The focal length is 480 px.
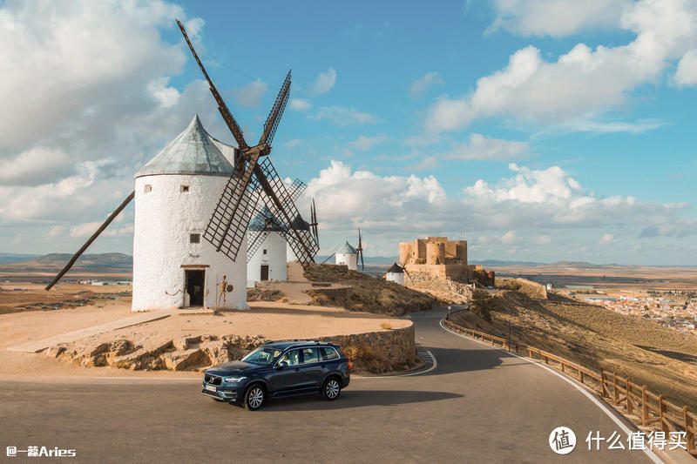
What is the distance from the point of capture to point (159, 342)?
16734 millimetres

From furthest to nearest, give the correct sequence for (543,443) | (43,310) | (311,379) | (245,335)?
(43,310), (245,335), (311,379), (543,443)

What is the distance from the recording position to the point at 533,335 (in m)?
46.8

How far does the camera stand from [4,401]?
1076 centimetres

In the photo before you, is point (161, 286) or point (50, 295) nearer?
point (161, 286)

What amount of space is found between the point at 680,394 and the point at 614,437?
99.5 ft

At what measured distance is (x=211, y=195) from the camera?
2503 centimetres

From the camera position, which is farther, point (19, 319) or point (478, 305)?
point (478, 305)

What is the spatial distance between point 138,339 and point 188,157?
37.8 feet

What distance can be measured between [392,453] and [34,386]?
986 centimetres

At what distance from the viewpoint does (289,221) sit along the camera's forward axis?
34000mm

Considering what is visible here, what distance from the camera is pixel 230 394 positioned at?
10.6m

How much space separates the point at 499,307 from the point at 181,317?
1900 inches

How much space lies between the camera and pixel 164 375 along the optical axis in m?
15.1

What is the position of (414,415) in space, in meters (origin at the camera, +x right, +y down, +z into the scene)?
(1.53, 4.28, 11.13)

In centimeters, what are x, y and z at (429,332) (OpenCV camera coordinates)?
(581, 722, 3444)

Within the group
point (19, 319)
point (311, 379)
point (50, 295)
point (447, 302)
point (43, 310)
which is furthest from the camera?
point (447, 302)

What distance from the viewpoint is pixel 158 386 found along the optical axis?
13.2 meters

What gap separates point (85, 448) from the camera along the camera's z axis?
26.0 ft

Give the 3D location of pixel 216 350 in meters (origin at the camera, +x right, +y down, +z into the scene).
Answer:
(-4.48, 4.02, 16.23)

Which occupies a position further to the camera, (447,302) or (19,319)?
(447,302)

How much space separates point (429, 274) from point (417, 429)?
6933 cm

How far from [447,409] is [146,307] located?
17465 mm
